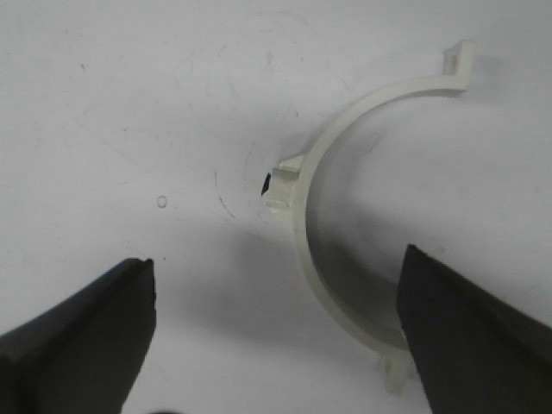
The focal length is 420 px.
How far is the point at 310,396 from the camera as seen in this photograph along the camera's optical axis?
0.201 m

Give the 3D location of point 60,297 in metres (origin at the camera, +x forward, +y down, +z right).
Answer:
(0.208, 0.053, -0.105)

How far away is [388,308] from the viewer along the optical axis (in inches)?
7.79

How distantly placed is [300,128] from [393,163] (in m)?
0.046

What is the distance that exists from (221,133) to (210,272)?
66 mm

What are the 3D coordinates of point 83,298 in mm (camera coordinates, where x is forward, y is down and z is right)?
(87, 23, -40)

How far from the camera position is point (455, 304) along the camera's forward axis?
91 millimetres

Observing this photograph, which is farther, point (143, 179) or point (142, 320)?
point (143, 179)

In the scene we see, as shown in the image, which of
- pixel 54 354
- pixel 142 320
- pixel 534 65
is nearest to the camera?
pixel 54 354

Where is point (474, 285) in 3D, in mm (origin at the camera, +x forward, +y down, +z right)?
(94, 22, 44)

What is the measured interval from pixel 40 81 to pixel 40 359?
17.6 cm

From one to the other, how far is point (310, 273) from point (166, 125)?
0.096m

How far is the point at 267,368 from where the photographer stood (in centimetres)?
20.2

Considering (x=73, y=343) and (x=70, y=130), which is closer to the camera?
(x=73, y=343)

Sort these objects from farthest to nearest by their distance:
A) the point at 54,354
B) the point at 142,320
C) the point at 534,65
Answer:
the point at 534,65 > the point at 142,320 > the point at 54,354

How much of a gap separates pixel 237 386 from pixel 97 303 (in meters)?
0.139

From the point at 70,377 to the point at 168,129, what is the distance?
14.1 centimetres

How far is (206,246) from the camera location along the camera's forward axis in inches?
7.93

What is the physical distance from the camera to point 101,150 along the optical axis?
0.203m

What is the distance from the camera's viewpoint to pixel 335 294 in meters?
0.197

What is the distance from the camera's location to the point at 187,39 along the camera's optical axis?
0.650 feet

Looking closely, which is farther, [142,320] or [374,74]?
[374,74]

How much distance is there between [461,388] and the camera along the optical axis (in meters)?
0.087
